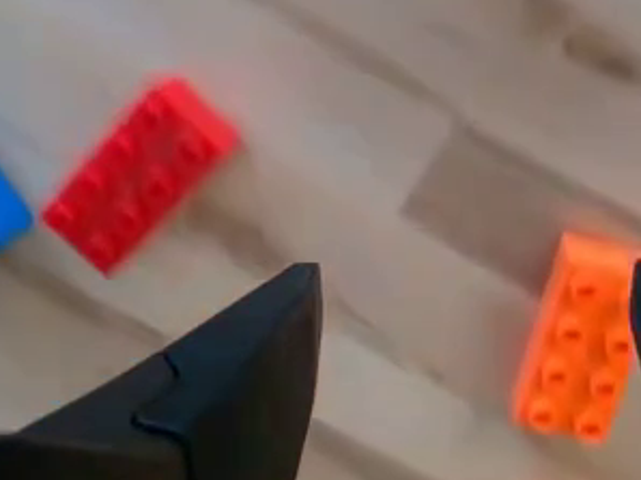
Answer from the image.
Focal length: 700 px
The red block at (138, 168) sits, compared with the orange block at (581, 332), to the left in the photo.
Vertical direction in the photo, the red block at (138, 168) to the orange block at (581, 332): down.
